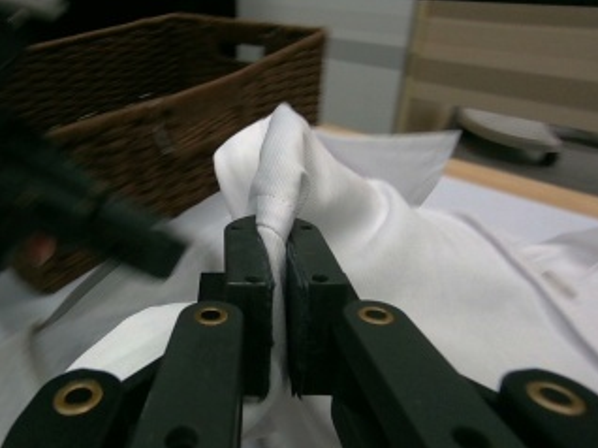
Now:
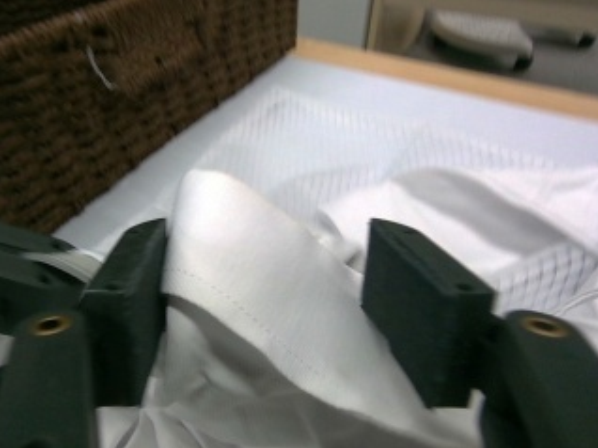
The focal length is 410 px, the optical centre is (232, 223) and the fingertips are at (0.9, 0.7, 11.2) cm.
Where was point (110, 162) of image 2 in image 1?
[158, 209]
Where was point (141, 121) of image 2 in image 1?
[187, 179]
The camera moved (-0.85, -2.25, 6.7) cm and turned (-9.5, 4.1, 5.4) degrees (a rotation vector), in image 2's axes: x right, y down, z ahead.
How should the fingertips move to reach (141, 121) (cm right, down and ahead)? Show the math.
In image 1: (187, 179)
Lens distortion: small
Without the rotation = (187, 179) rotated by (9.5, -4.1, -5.4) degrees = (148, 114)
Parallax in x = 148 - 141 = 7 px, too small to triangulate
Depth by eye ≈ 29.2 cm
Right of the camera = (x - centre x) × depth / focal length = (141 - 232) × 29.2 / 410 = -6.5 cm
Down from the camera = (y - centre y) × depth / focal length = (121 - 223) × 29.2 / 410 = -7.3 cm
Offset = (right, down, depth) - fingertips = (-6.5, -7.3, 29.2) - (0.9, 0.7, 11.2) = (-7.4, -8.0, 18.0) cm
Is that point where the fingertips would close? no
